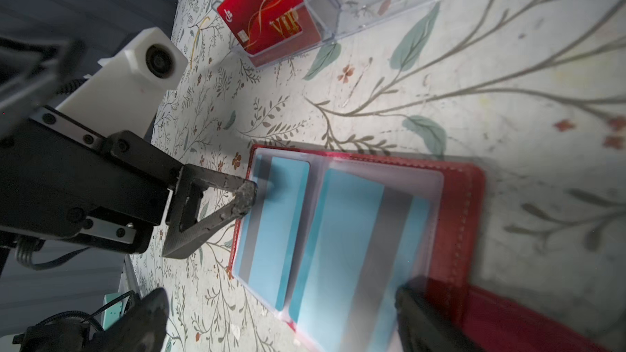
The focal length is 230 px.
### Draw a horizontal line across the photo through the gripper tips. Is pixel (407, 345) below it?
Yes.

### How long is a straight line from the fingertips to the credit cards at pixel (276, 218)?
6.2 cm.

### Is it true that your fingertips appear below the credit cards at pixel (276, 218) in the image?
Yes.

